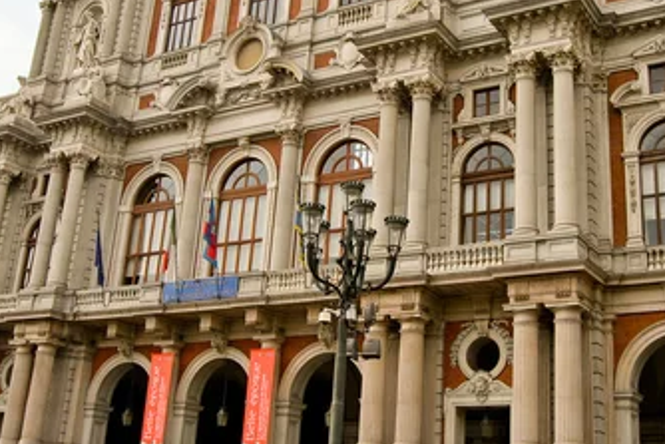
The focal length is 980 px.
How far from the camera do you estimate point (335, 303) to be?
1046 inches

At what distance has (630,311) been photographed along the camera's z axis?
2354cm

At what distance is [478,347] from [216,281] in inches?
327

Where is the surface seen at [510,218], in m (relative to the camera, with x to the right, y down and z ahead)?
(4.81, -0.11, 26.18)

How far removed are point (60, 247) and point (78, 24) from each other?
1056 centimetres

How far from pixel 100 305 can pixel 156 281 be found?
1.90 m

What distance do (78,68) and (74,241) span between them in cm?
762

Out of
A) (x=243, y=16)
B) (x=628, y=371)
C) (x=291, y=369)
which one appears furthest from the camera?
(x=243, y=16)

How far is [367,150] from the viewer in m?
29.7

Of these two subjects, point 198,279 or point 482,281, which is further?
point 198,279

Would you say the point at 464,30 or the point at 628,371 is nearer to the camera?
the point at 628,371

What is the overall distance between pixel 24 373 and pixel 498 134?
17.4 meters

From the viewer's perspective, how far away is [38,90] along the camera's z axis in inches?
1511

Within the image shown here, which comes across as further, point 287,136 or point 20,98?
point 20,98

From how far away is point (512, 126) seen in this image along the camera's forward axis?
26.5 meters

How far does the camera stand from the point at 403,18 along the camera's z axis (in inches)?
1108

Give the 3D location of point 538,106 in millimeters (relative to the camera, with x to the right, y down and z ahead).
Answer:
(5457, -3056, 25512)

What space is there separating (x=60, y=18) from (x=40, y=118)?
20.3 feet

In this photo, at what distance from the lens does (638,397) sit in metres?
23.2

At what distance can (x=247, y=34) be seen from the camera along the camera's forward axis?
3326cm

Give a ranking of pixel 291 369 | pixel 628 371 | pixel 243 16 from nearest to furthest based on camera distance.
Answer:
pixel 628 371 → pixel 291 369 → pixel 243 16

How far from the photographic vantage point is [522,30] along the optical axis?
25768 millimetres

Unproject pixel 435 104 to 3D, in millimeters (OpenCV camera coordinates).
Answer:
(2949, -3380, 27836)
